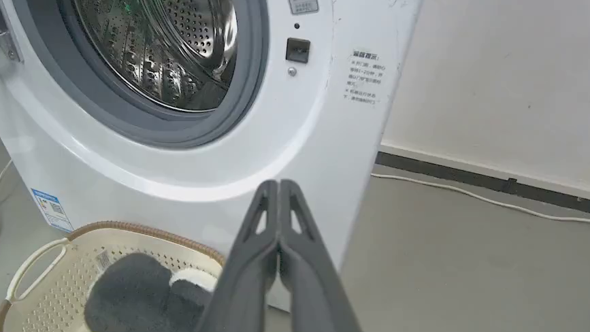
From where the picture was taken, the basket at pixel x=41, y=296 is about 47.5 cm away.
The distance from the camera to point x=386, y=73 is 29.6 cm.
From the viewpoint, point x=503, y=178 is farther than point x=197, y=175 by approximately 42.8 cm.
